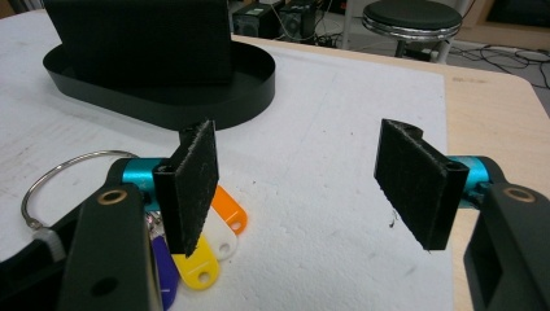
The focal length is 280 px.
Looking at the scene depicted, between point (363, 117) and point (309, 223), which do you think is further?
point (363, 117)

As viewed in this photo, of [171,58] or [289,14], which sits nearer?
[171,58]

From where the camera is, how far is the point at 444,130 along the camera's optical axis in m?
0.269

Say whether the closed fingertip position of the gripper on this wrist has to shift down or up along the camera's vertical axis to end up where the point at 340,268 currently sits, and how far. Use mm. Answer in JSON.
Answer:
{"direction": "down", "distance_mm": 62}

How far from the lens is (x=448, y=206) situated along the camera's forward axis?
73mm

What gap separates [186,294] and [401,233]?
0.139 m

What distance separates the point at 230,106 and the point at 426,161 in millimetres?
205

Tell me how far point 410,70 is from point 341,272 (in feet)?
0.982

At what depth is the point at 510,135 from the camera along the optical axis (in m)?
0.286

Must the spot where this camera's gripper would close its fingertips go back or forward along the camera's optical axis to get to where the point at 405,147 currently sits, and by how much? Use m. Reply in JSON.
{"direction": "back", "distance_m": 0.024}

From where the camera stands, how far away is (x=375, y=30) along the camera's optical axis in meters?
0.940

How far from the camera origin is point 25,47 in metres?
0.443

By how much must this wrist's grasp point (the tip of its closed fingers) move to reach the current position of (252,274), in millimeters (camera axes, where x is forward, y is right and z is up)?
(54, -22, -64)

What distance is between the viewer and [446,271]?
0.167 m

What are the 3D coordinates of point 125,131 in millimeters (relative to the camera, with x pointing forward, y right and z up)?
(273, -145, 23)

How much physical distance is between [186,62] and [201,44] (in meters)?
0.029

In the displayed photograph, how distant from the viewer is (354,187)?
217 mm

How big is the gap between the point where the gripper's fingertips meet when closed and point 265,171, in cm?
12.0

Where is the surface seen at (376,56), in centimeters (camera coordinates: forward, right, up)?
(43.0, 15.6, 15.1)

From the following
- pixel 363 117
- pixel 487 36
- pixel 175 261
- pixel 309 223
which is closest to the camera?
pixel 175 261

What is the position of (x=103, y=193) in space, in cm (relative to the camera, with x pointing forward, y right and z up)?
(7.1, -4.3, -1.0)

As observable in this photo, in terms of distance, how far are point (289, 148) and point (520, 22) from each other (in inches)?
99.96

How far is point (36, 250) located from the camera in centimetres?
6.3

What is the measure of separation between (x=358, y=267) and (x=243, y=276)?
2.73 inches

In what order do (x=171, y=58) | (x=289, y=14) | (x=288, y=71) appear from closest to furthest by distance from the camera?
(x=171, y=58) → (x=288, y=71) → (x=289, y=14)

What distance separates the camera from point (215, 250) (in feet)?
0.575
